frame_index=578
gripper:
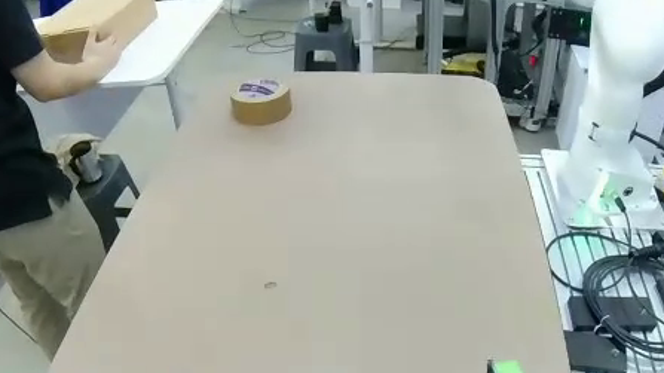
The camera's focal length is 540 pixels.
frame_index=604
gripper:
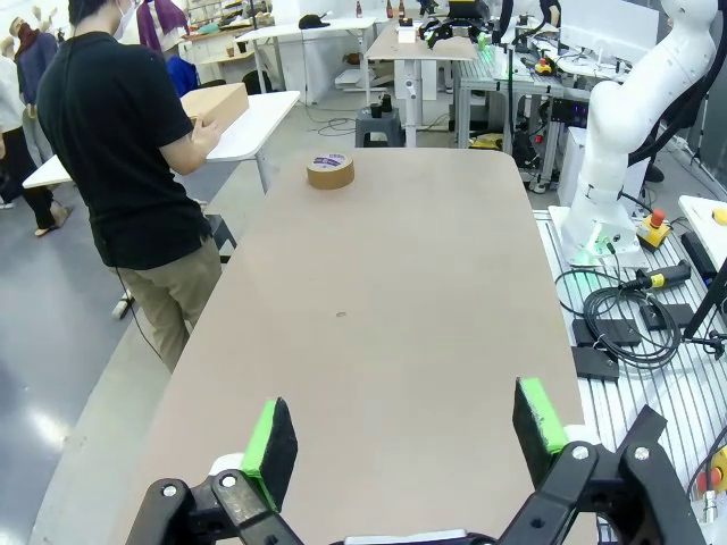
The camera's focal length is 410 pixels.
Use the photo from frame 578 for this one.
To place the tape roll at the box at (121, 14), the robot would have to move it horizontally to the left in the image.
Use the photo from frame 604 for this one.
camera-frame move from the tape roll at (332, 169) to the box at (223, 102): 0.414 m left, 0.365 m up and 0.390 m forward
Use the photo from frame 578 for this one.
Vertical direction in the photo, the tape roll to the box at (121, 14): up.
